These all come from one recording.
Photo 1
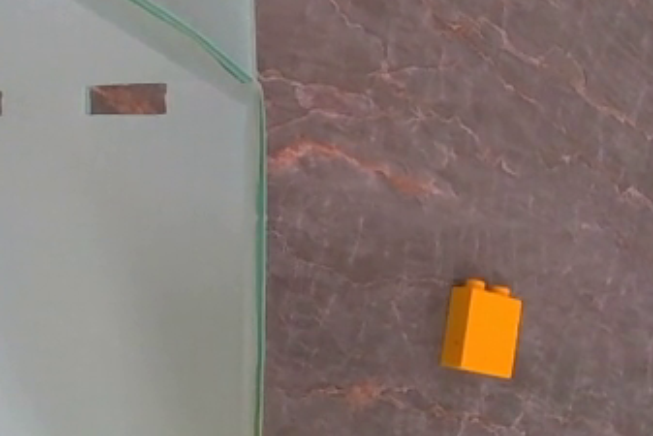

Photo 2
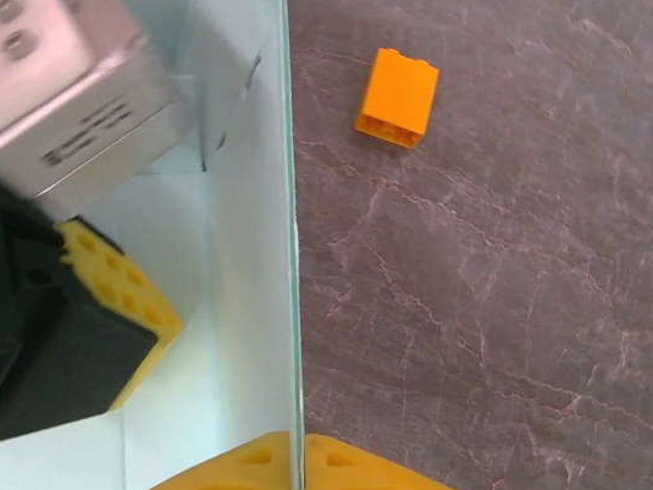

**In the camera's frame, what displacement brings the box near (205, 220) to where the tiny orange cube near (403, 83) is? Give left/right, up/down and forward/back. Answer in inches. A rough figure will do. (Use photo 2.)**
right: 4 in, up: 3 in, forward: 1 in

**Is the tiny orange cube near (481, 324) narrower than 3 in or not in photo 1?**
yep

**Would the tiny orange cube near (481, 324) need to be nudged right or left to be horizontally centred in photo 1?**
left

